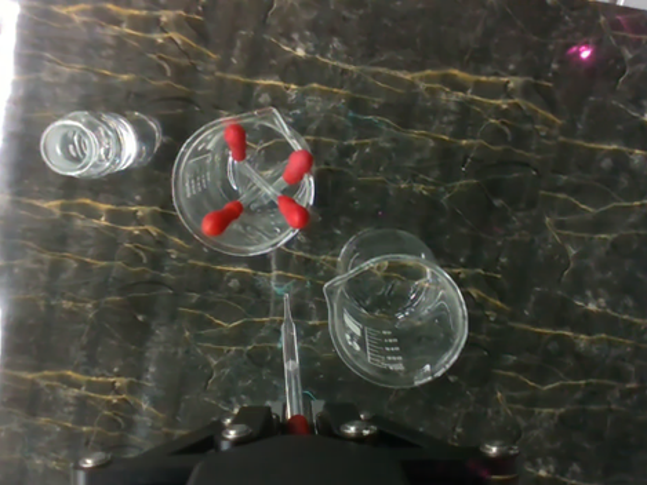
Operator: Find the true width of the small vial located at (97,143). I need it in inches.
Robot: 1.7 in
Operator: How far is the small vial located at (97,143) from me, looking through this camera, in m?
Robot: 0.410 m
